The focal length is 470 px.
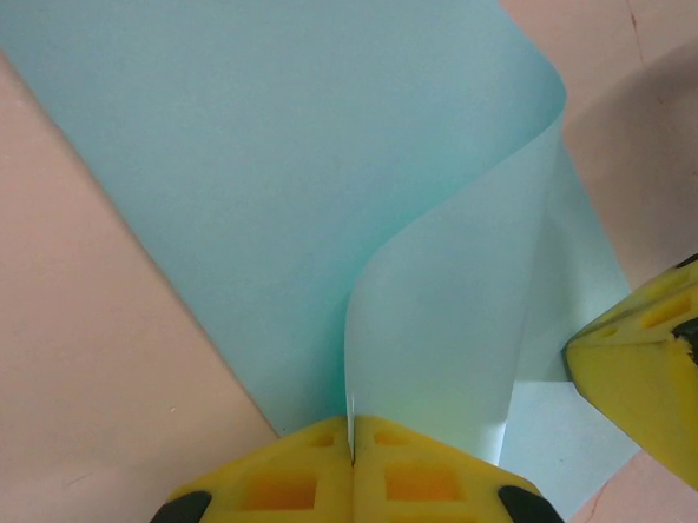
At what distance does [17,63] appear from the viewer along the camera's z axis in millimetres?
80

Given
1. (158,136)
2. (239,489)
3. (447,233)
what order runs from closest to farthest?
(239,489) → (158,136) → (447,233)

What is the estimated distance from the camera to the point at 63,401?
84 millimetres

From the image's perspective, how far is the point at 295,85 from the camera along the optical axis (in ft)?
0.317

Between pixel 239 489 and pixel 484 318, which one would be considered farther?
pixel 484 318

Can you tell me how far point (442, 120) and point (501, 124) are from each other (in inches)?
0.65

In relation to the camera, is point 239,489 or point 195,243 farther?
point 195,243

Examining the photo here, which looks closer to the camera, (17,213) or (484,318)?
(17,213)

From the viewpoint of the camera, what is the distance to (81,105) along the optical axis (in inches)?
3.30

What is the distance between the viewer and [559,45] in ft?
0.389

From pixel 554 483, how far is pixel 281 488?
0.285ft

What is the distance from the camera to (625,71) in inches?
4.97

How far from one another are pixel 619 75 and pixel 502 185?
1.94 inches

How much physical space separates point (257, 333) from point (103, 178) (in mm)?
42

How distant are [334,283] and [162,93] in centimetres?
5.1

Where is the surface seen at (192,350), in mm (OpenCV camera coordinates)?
(-31, 18, 92)

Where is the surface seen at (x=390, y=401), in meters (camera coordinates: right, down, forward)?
(0.009, 0.031, 0.104)

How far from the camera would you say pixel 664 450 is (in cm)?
9.5

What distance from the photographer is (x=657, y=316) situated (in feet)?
0.336

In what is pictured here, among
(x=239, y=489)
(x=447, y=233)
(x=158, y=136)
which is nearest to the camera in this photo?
(x=239, y=489)

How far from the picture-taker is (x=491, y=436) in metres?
0.113

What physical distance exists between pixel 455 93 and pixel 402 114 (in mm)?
15

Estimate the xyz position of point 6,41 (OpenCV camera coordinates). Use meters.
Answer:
(-0.059, -0.038, 0.080)
